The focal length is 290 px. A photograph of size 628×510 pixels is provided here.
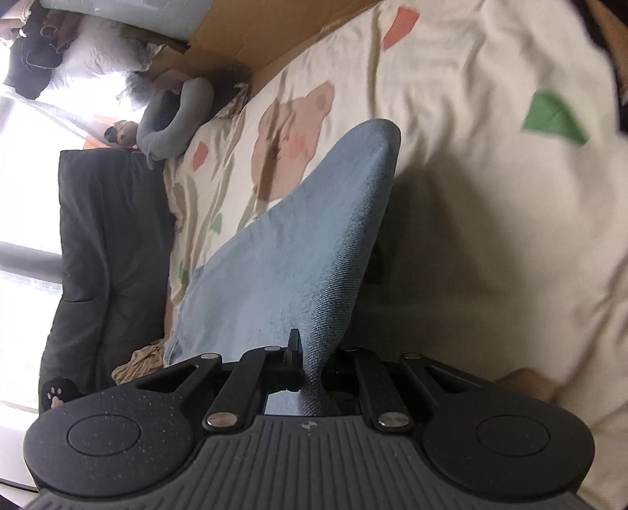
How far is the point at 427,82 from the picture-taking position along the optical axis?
8.83 inches

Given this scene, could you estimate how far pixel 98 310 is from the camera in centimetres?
72.9

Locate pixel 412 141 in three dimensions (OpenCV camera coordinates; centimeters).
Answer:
(9.0, -11.1, 23.3)

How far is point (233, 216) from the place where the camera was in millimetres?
506

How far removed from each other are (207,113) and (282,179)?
457 millimetres

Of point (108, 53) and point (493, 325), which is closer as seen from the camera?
point (493, 325)

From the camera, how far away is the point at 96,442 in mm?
40

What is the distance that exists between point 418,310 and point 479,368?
0.07 meters

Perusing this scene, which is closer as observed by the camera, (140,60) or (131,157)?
(140,60)

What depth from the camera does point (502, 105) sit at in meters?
0.16

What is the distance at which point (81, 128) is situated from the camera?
70.8 cm

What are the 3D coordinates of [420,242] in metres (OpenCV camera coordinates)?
(0.084, -0.018, 0.214)

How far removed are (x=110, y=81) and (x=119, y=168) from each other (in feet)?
0.98

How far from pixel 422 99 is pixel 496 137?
3.55 inches

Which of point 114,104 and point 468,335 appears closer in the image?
point 468,335

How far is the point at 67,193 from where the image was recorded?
663 mm

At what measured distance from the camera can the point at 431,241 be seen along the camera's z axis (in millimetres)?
207

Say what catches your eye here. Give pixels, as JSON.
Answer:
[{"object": "jeans", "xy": [298, 251]}]
